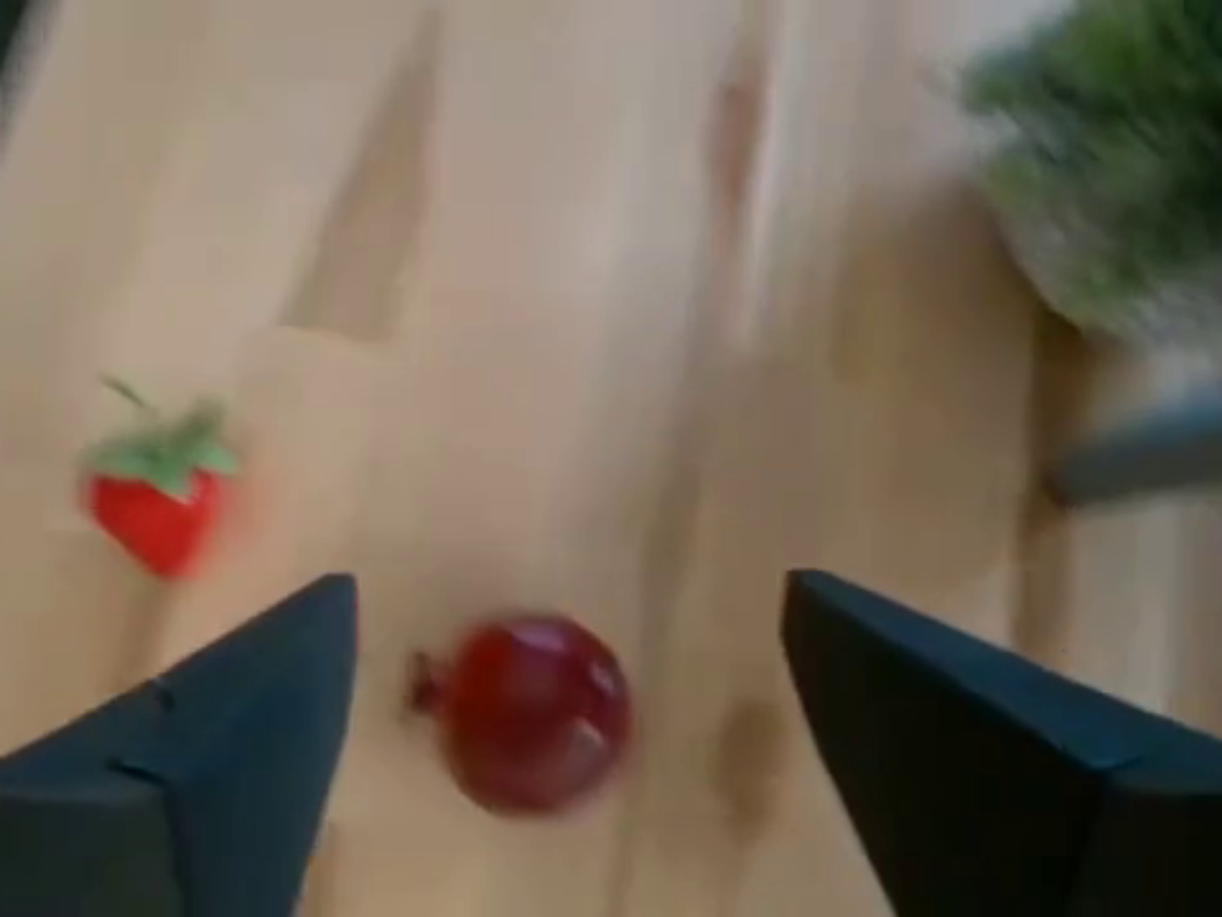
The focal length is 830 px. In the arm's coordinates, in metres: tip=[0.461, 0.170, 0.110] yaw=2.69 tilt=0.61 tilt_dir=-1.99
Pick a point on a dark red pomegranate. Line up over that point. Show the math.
Dark red pomegranate: at (530, 714)
Going straight down, the gripper lands at: (564, 629)
Offset right in the image ≈ -0.008 m
Offset up in the image ≈ -0.018 m
Image right, in the arm's axes = (cos(yaw), sin(yaw)) = (cos(2.69), sin(2.69)) = (-0.900, 0.436)
Image up, in the arm's axes = (-sin(yaw), cos(yaw)) = (-0.436, -0.900)
Move = offset right * image right + offset up * image up = -0.008 * (-0.900, 0.436) + (-0.018) * (-0.436, -0.900) = (0.015, 0.013) m
Target = tip + move = (0.461, 0.170) + (0.015, 0.013) = (0.476, 0.183) m
Length of the move = sqrt(0.015^2 + 0.013^2) = 0.01985 m
Lined up before the move (within 0.02 m)? 0.01985 < 0.02, so yes
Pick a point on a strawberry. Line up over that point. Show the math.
Strawberry: at (154, 500)
Going straight down, the gripper lands at: (564, 629)
Offset right in the image ≈ -0.098 m
Offset up in the image ≈ 0.029 m
Image right, in the arm's axes = (cos(yaw), sin(yaw)) = (cos(2.69), sin(2.69)) = (-0.900, 0.436)
Image up, in the arm's axes = (-sin(yaw), cos(yaw)) = (-0.436, -0.900)
Move = offset right * image right + offset up * image up = -0.098 * (-0.900, 0.436) + 0.029 * (-0.436, -0.900) = (0.076, -0.069) m
Target = tip + move = (0.461, 0.170) + (0.076, -0.069) = (0.537, 0.101) m
Length of the move = sqrt(0.076^2 + (-0.069)^2) = 0.103 m
Lined up before the move (within 0.02 m)? 0.103 >= 0.02, so no
